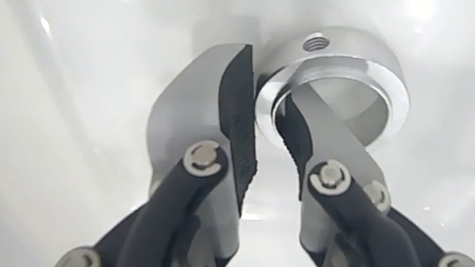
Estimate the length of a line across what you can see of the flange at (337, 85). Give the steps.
True size ≈ 4.5 cm
Endpoints: (260, 87), (405, 85)
Size in pixels = √((405 - 260)² + (87 - 85)²) = 145 px
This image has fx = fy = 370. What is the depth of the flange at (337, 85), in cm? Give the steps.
Distance from the camera = focal length × true size / size in pixels = 370 × 4.5 / 145 = 11.5 cm
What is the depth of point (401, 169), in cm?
15.8
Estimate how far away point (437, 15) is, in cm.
10.8
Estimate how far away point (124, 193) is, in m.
0.181
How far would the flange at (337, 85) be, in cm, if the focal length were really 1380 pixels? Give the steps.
Distance from the camera = focal length × true size / size in pixels = 1380 × 4.5 / 145 = 42.8 cm
